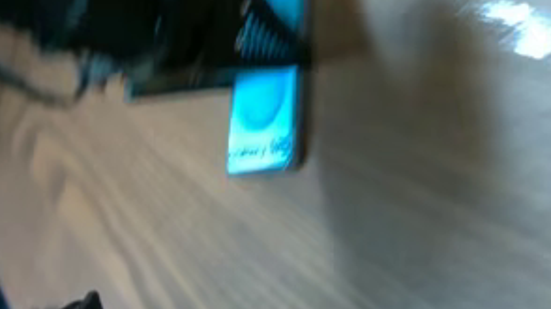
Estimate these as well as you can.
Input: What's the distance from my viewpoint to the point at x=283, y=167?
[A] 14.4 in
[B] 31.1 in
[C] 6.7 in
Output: A
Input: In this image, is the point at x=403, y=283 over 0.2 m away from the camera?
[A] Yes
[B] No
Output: A
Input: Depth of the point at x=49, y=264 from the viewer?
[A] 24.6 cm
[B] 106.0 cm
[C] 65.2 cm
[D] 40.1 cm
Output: C
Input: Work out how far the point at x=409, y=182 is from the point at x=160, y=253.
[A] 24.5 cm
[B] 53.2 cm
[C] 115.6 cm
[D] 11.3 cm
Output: A
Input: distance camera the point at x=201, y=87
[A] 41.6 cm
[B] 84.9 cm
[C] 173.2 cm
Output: A
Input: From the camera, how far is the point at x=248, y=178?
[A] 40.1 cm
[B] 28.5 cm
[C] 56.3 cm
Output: A
